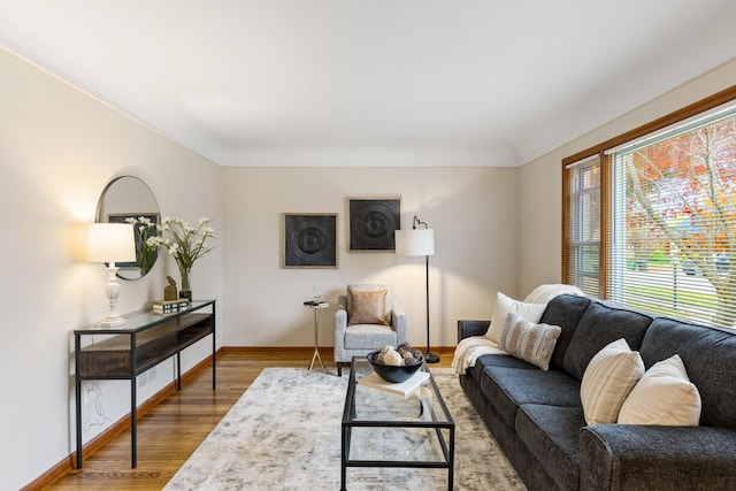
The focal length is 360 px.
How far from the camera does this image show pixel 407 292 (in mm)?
4703

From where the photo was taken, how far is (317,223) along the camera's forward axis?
185 inches

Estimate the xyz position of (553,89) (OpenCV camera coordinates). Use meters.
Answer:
(1.48, -1.25, 2.91)

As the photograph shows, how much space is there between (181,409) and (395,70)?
126 inches

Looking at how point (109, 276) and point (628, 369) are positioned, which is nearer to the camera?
point (628, 369)

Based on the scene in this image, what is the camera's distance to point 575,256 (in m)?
3.57

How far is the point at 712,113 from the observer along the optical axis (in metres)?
2.12

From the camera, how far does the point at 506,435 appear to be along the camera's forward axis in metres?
2.21

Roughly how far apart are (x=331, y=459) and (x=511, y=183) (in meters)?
3.88

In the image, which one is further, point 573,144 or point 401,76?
point 573,144

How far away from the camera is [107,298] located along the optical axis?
2516 millimetres

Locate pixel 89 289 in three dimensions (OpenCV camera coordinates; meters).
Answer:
(-1.88, 0.29, 2.46)

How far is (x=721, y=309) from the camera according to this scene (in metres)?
2.14

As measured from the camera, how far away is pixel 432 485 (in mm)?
2045

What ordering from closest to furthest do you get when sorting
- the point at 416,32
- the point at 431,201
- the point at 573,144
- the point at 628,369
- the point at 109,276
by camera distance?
1. the point at 628,369
2. the point at 416,32
3. the point at 109,276
4. the point at 573,144
5. the point at 431,201

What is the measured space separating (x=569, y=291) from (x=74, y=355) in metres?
3.78

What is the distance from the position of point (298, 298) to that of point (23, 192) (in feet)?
9.98

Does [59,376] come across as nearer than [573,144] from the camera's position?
Yes

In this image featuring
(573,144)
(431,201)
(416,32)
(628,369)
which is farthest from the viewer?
(431,201)

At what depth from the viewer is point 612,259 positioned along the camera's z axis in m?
3.07

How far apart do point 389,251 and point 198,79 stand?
2835mm

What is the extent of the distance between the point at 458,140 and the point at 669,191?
2.25 m

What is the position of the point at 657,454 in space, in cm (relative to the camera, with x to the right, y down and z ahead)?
(102, 74, 129)
